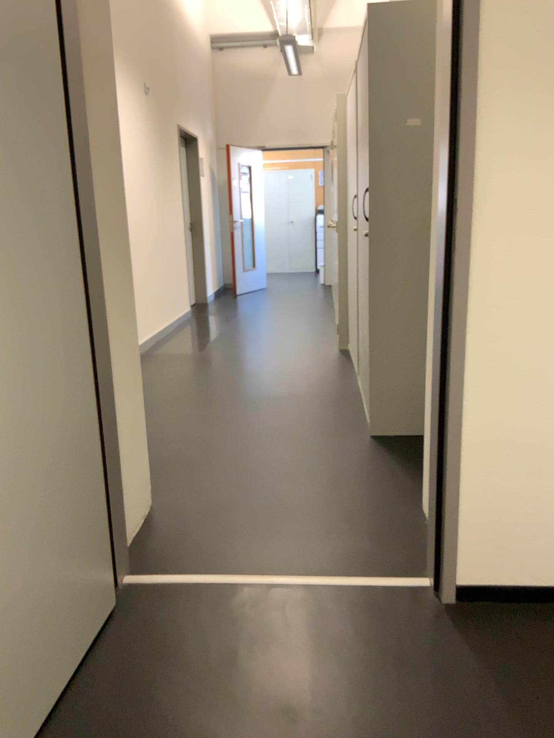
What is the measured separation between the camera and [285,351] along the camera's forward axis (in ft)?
15.8

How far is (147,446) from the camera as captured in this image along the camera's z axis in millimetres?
2934

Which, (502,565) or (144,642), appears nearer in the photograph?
(144,642)

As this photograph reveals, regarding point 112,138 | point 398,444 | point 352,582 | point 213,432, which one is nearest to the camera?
point 352,582

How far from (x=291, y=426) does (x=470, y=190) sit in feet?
6.25

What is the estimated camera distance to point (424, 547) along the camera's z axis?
1914mm

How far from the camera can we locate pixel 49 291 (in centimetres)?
133

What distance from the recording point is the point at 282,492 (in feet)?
7.84

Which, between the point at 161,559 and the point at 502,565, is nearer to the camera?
the point at 502,565

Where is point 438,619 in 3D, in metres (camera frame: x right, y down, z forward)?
(0.42, 0.67, 1.61)

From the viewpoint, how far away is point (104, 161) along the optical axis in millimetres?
1839

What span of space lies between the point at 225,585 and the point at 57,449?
2.32 ft

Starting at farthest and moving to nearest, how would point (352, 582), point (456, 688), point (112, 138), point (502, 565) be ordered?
point (112, 138)
point (352, 582)
point (502, 565)
point (456, 688)

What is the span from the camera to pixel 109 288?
187 cm

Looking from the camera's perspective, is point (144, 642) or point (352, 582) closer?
point (144, 642)

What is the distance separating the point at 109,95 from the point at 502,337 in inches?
53.2

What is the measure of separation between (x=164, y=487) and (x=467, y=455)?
1.31 meters

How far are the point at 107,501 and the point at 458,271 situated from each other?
1.10 m

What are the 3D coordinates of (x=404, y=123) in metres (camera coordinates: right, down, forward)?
(0.54, -1.01, 2.63)

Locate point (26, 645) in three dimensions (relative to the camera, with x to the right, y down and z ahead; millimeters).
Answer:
(-500, 570, 1240)

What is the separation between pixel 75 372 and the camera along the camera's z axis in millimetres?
1469

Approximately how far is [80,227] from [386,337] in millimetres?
1654

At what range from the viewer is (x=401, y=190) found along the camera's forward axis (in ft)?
8.87
